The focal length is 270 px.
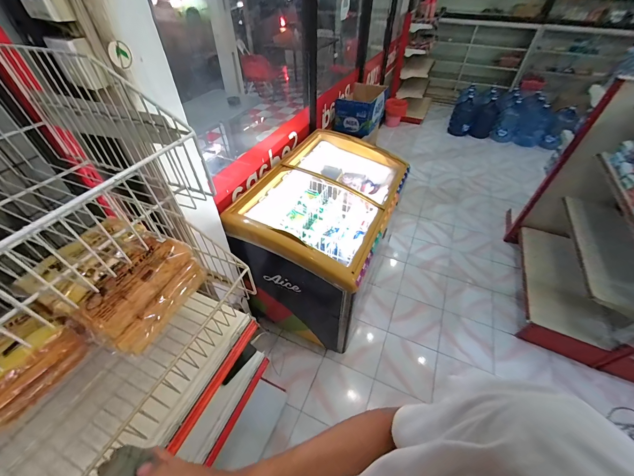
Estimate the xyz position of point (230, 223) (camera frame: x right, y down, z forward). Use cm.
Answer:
(-35.4, -6.1, 109.4)

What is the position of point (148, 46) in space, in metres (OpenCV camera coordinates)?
(-0.382, -0.435, 0.605)

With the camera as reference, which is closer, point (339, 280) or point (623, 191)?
point (339, 280)

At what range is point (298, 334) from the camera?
4.831ft

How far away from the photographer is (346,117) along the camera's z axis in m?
1.861

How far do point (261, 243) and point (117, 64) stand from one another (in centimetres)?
67.9

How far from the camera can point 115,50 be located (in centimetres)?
54.7

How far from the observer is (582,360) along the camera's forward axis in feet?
4.832

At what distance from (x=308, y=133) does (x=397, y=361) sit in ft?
4.729

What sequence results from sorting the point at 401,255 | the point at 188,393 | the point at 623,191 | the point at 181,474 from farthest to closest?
the point at 401,255 > the point at 623,191 > the point at 188,393 > the point at 181,474

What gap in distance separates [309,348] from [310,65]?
154.4 centimetres

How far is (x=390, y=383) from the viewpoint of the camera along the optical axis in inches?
56.58

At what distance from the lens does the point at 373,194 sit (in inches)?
60.12

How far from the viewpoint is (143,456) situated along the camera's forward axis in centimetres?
33.3

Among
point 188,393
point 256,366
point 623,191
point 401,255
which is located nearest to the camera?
point 188,393

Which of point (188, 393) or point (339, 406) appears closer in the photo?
point (188, 393)

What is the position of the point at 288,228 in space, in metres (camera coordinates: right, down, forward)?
(-0.151, -0.049, 1.420)

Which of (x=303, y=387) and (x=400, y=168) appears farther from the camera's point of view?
(x=400, y=168)

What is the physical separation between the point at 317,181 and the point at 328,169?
0.513 feet

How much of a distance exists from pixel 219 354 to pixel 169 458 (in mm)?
389

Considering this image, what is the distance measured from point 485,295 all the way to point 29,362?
2.106m

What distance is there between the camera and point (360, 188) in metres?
1.576

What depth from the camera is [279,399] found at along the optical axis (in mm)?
1299
